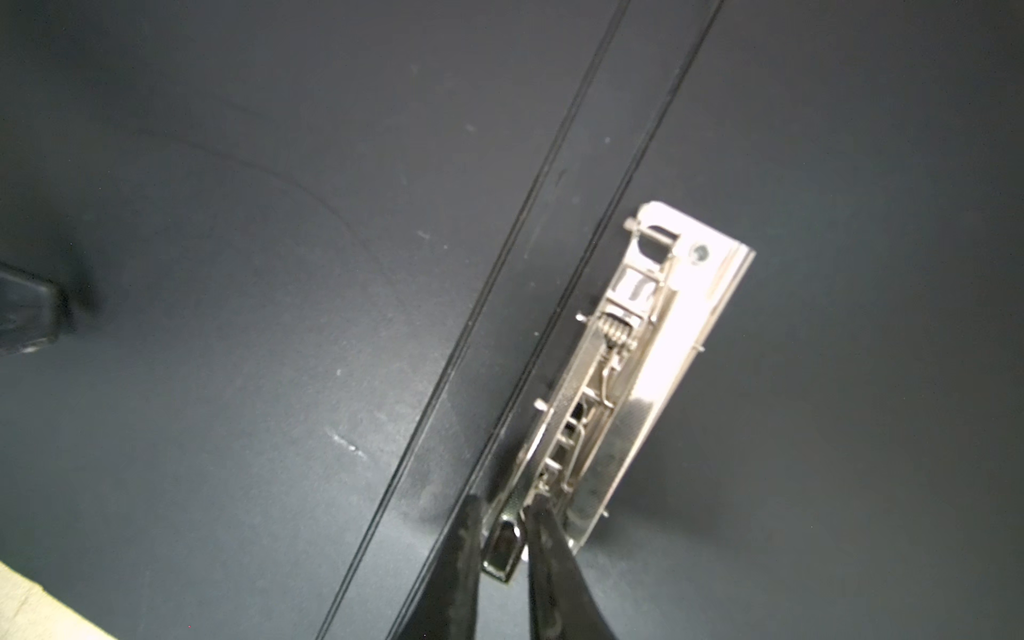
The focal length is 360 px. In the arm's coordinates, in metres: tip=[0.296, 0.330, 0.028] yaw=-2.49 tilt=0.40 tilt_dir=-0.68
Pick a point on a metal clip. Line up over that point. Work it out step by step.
Metal clip: pixel (638, 387)
Going straight down, the gripper lands at: (506, 497)
Gap right in the picture: about 0.035 m
Gap up in the picture: about 0.033 m
Picture right, in the arm's axes = (cos(yaw), sin(yaw)) = (cos(-2.49), sin(-2.49)) = (-0.795, -0.606)
Picture up, in the arm's axes = (-sin(yaw), cos(yaw)) = (0.606, -0.795)
Move = gap right * picture right + gap up * picture up = 0.035 * (-0.795, -0.606) + 0.033 * (0.606, -0.795) = (-0.008, -0.047) m
Goal = tip + move = (0.296, 0.330) + (-0.008, -0.047) = (0.288, 0.283) m
Length of the move = sqrt((-0.008)^2 + (-0.047)^2) = 0.048 m
Already lined up (within 0.02 m)? 0.048 >= 0.02, so no
